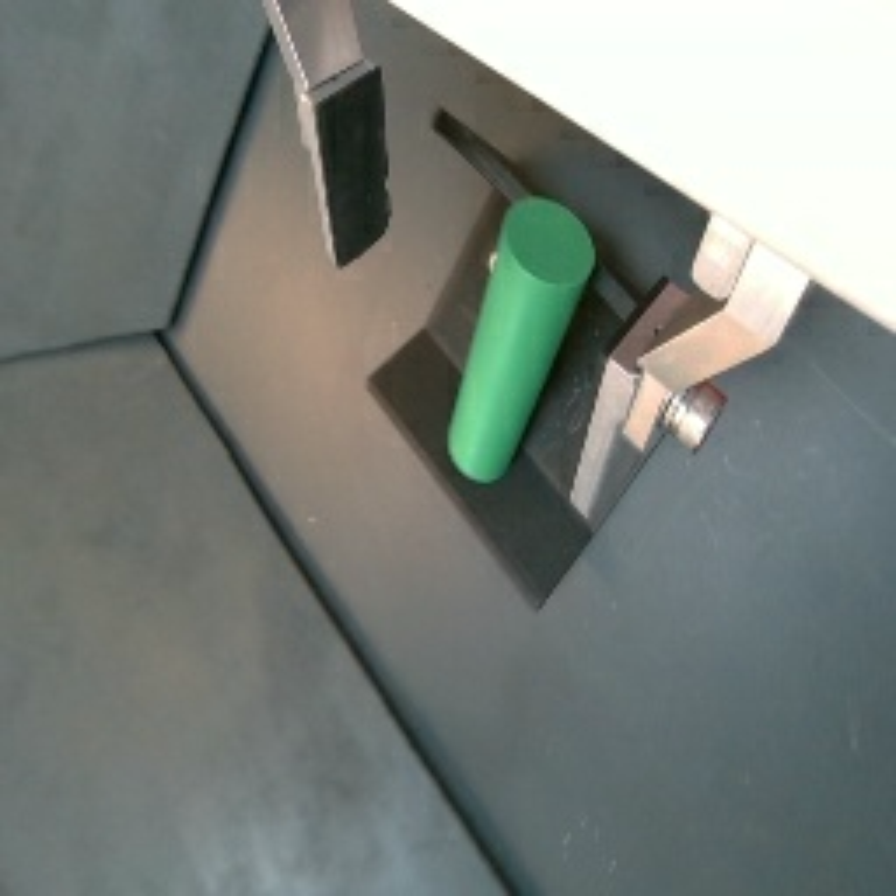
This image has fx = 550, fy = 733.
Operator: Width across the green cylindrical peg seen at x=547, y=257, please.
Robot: roughly 3.0 centimeters
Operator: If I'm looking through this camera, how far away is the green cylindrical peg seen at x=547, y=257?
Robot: roughly 18.2 centimeters
